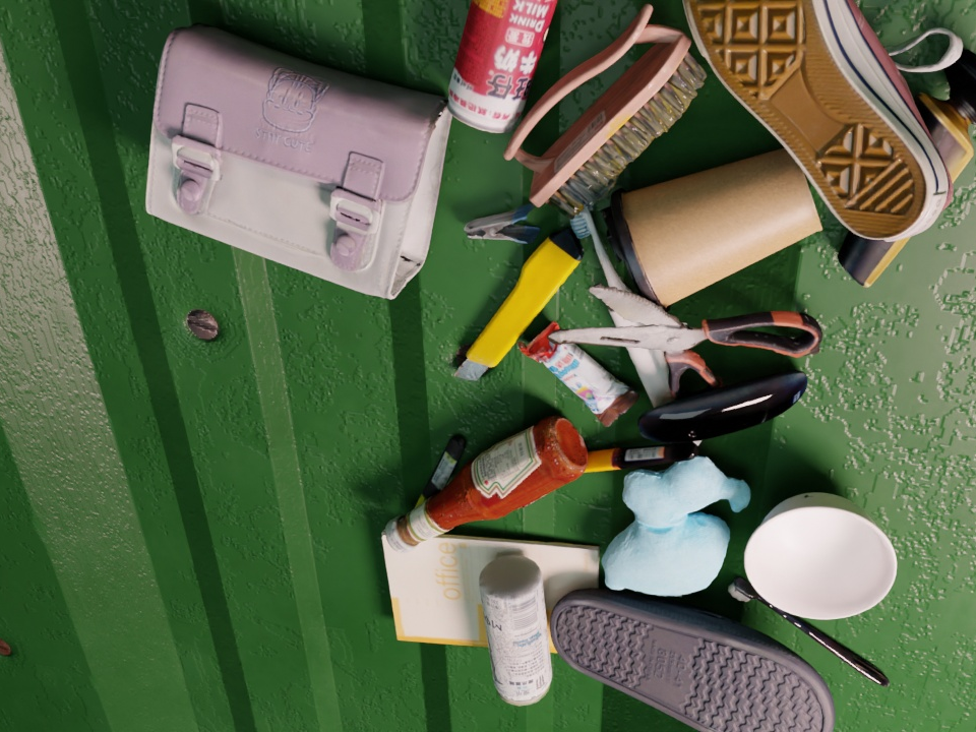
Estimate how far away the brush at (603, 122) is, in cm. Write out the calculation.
Edges: (528, 196), (690, 40)
Actual span across the view ≈ 15.0 cm
Span in pixels = √((690 - 528)² + (196 - 40)²) = 225 px
Focal length ≈ 930 px
Distance = focal length × actual span / span in pixels = 930 × 15.0 / 225 = 62.0 cm
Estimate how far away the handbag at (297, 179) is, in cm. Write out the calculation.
Edges: (152, 119), (436, 206)
Actual span across the view ≈ 21.5 cm
Span in pixels = √((436 - 152)² + (206 - 119)²) = 297 px
Distance = focal length × actual span / span in pixels = 930 × 21.5 / 297 = 67.3 cm
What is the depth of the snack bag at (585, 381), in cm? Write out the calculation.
Edges: (537, 334), (625, 412)
Actual span across the view ≈ 9.5 cm
Span in pixels = √((625 - 537)² + (412 - 334)²) = 118 px
Distance = focal length × actual span / span in pixels = 930 × 9.5 / 118 = 74.9 cm
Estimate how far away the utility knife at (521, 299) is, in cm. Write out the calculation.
Edges: (574, 232), (460, 377)
Actual span across the view ≈ 14.8 cm
Span in pixels = √((574 - 460)² + (377 - 232)²) = 184 px
Distance = focal length × actual span / span in pixels = 930 × 14.8 / 184 = 74.8 cm
